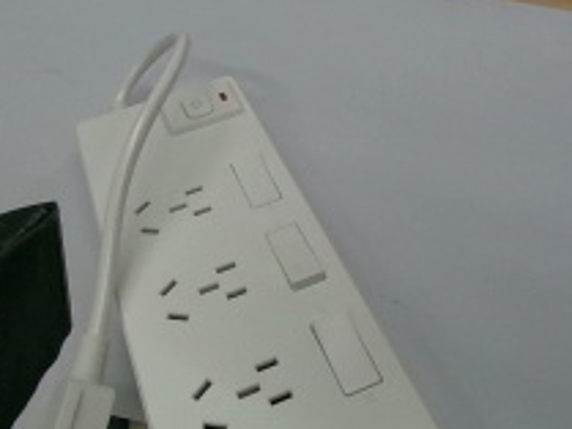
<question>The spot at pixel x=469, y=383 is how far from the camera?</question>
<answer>22.3 centimeters.</answer>
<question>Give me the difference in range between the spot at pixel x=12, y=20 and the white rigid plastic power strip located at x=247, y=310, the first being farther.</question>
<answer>18.3 centimeters.</answer>
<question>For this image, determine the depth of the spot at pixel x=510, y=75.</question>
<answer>32.9 centimeters.</answer>
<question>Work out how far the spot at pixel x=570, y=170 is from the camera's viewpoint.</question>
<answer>28.2 centimeters.</answer>
